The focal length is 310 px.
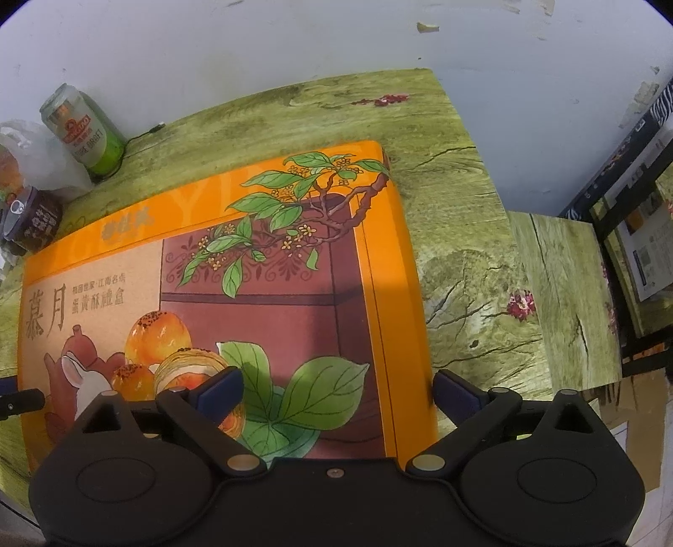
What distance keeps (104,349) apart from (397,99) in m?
0.39

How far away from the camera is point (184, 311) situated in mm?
178

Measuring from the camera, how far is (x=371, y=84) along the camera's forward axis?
334mm

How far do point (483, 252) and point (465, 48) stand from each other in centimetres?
30.3

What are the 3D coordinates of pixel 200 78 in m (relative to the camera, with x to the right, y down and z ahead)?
(-0.182, -0.286, 0.316)

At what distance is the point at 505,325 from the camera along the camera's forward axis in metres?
0.22

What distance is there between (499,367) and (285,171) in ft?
0.67

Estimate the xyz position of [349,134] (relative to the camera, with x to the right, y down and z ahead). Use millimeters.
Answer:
(13, -170, 304)

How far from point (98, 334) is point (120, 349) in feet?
0.10

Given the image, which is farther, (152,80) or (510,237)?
(152,80)

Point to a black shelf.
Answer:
[629,207]

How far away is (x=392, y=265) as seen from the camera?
0.525 ft

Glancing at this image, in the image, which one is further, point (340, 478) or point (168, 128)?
point (168, 128)

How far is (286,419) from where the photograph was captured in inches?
5.81

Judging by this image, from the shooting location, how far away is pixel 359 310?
0.16m

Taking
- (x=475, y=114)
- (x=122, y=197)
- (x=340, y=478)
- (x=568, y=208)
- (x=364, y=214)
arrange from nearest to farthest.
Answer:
(x=340, y=478) → (x=364, y=214) → (x=122, y=197) → (x=475, y=114) → (x=568, y=208)

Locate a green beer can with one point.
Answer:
(84,130)

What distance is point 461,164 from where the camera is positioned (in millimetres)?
273

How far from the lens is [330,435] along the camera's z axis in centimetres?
14.1
